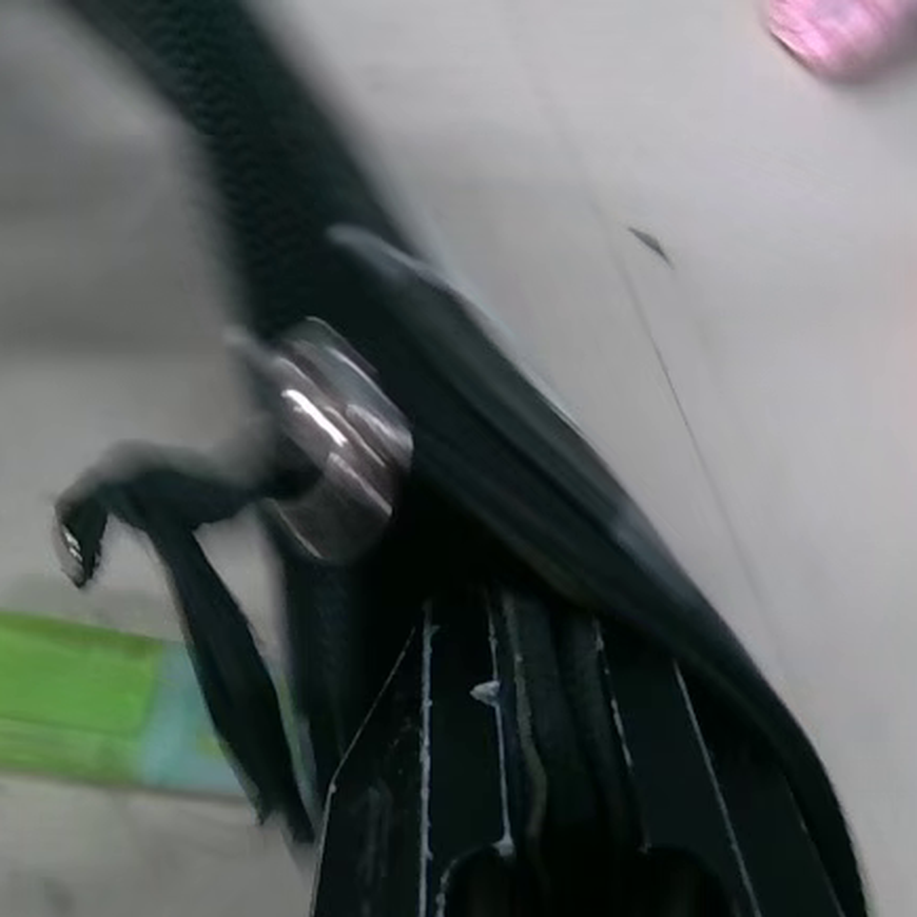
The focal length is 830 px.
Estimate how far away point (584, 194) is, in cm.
26.3
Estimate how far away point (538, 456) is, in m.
0.08
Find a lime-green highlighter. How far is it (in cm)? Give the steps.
Pixel: (34, 694)
Endpoints: (80, 778), (103, 628)
Size in pixels = sqrt((103 - 80)**2 + (778 - 628)**2) = 152 px
Real size ~ 2.6 cm
Depth = focal length * real size / size in pixels = 830 * 2.6 / 152 = 14.2 cm
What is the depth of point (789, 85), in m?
0.34
